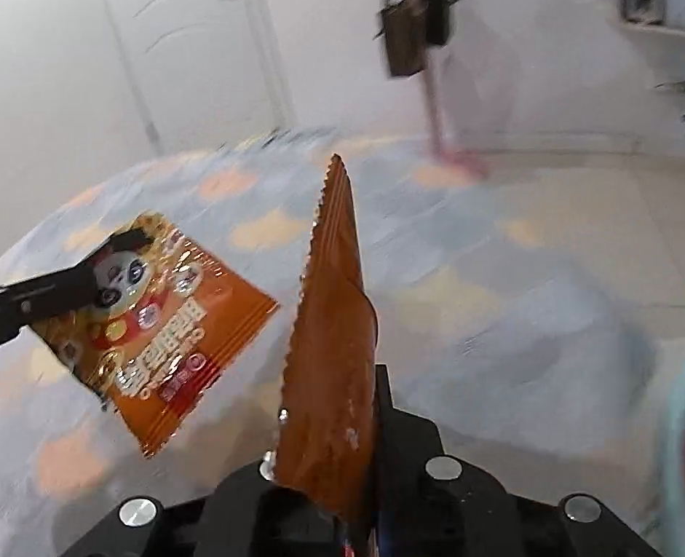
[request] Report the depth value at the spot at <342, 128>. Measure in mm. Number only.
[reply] 1901
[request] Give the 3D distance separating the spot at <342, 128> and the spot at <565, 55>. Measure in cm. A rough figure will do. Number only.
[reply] 100
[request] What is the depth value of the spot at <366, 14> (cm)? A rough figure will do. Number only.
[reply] 150
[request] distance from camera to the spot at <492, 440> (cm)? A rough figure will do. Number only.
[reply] 18
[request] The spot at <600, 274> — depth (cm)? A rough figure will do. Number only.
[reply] 116
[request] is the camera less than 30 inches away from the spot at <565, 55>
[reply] no
